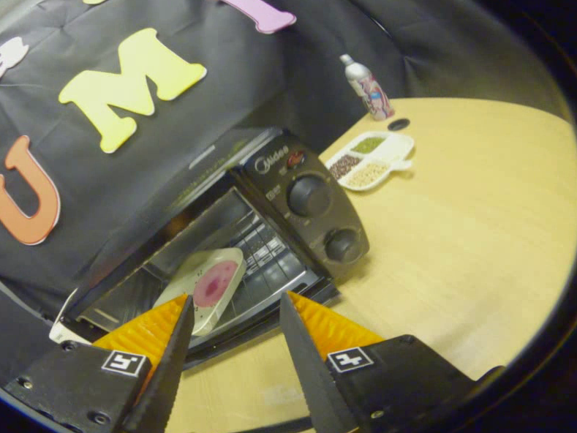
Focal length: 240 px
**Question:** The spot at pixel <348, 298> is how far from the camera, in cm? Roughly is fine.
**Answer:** About 26 cm.

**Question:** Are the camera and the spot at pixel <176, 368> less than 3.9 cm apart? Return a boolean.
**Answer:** False

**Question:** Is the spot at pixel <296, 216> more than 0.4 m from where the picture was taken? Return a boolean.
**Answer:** False

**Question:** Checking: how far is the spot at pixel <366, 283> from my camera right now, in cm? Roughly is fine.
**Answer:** About 26 cm.

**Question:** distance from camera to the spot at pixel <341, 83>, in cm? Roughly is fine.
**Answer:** About 60 cm.

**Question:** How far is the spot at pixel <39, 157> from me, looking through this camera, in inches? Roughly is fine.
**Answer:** About 13 in.

